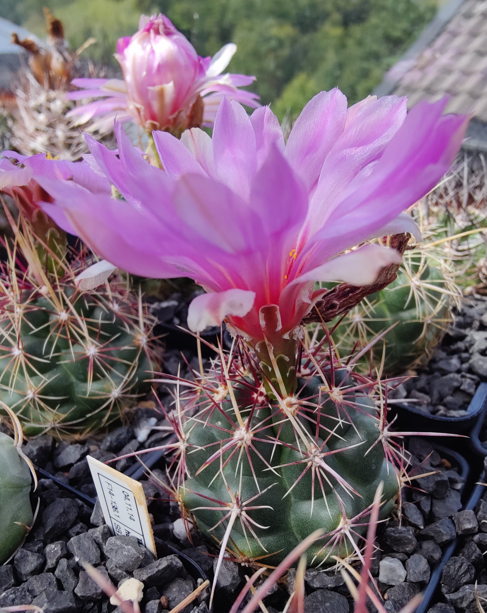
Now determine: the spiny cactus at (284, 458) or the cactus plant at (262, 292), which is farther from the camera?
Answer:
the spiny cactus
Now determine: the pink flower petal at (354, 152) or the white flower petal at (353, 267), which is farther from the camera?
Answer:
the pink flower petal
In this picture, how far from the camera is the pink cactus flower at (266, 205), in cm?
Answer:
about 13.2 cm
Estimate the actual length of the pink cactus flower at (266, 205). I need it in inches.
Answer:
about 2.9 in
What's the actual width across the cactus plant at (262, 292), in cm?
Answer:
about 7.0 cm
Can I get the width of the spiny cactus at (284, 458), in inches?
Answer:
about 2.1 in
